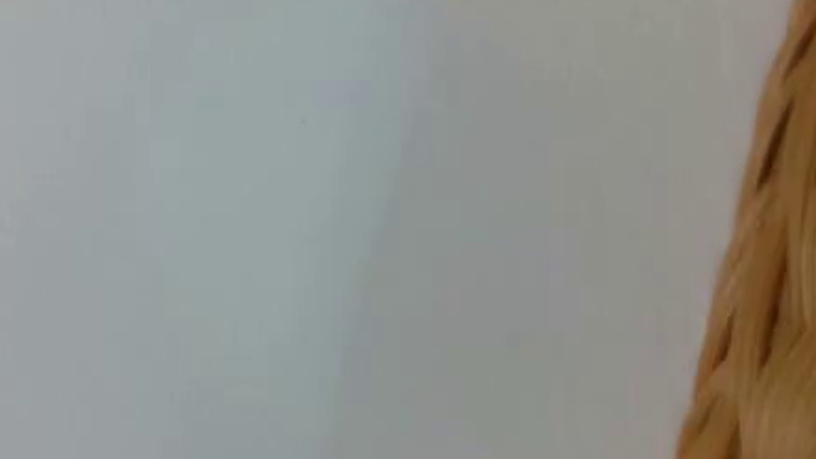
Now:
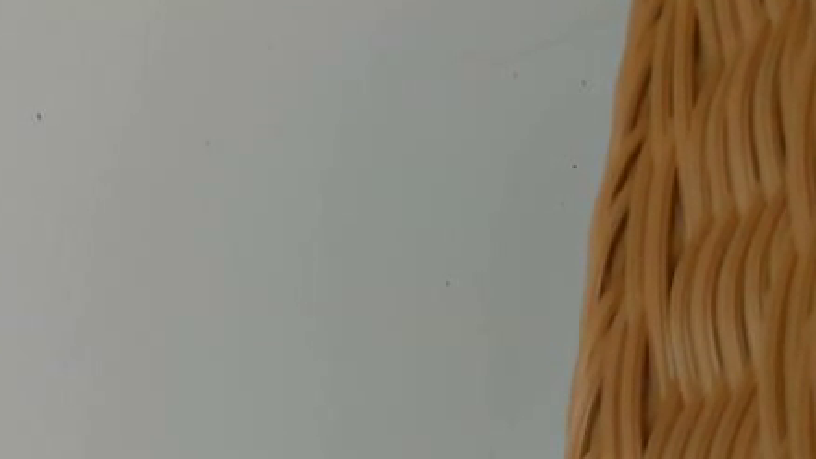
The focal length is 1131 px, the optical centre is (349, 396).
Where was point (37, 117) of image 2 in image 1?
out of view
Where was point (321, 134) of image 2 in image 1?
out of view
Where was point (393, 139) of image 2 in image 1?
out of view
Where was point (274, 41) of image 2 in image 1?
out of view
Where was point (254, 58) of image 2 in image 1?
out of view
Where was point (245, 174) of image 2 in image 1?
out of view
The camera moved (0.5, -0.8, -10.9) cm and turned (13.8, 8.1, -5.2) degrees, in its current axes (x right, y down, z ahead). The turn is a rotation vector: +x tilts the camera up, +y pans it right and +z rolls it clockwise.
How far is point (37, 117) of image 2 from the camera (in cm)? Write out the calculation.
Same point in image 1: out of view, so can't triangulate
Depth ≈ 23.8 cm
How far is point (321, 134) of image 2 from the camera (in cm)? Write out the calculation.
Same point in image 1: out of view, so can't triangulate
Depth ≈ 26.1 cm
